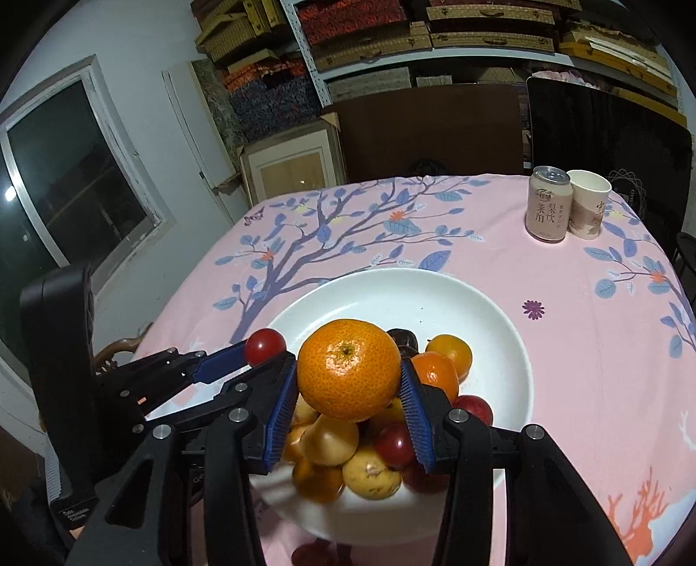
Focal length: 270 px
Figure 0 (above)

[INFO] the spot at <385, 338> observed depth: 11.5 cm
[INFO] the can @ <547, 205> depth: 25.5 cm
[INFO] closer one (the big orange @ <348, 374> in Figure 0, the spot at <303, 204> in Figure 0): the big orange @ <348, 374> in Figure 0
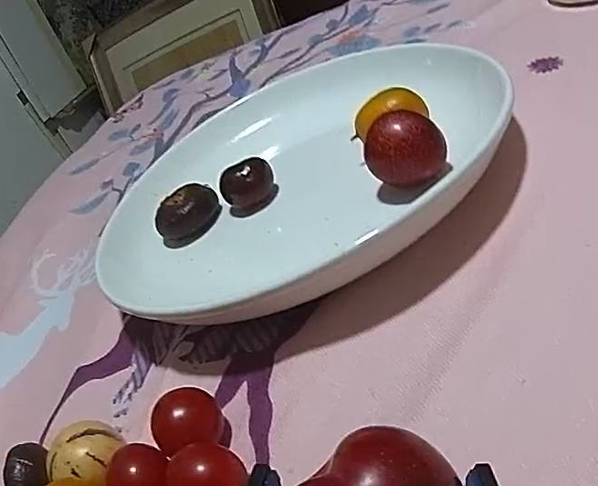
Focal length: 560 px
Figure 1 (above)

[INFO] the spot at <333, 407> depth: 20.5 cm
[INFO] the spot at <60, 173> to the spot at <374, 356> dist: 58.3 cm
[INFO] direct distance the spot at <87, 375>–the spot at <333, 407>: 16.8 cm
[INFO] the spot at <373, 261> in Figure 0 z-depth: 35.8 cm
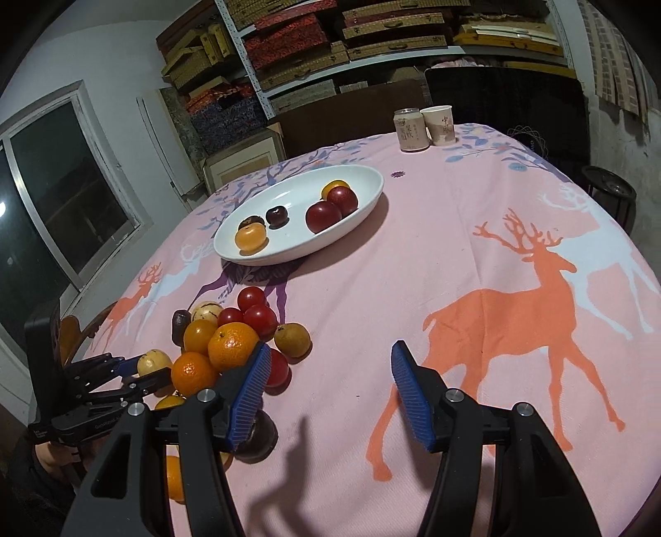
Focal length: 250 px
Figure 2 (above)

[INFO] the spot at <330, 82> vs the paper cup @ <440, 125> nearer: the paper cup @ <440, 125>
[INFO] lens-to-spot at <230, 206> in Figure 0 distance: 144.0 cm
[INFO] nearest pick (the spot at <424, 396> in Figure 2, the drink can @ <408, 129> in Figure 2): the spot at <424, 396> in Figure 2
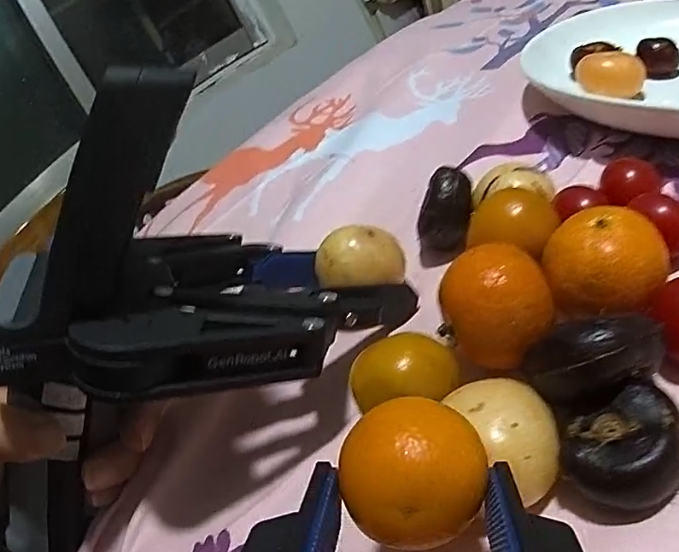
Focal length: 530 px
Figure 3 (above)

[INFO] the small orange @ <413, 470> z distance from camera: 10.0 cm
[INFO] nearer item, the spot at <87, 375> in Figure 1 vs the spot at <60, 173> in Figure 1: the spot at <87, 375> in Figure 1
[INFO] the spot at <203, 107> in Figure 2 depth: 130.4 cm
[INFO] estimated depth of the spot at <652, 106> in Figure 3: 21.5 cm
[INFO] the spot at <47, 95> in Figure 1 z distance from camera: 159.0 cm
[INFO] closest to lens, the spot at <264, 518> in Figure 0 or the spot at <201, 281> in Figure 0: the spot at <264, 518> in Figure 0
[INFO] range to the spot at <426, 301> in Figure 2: 19.2 cm
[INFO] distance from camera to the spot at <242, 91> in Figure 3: 144.9 cm
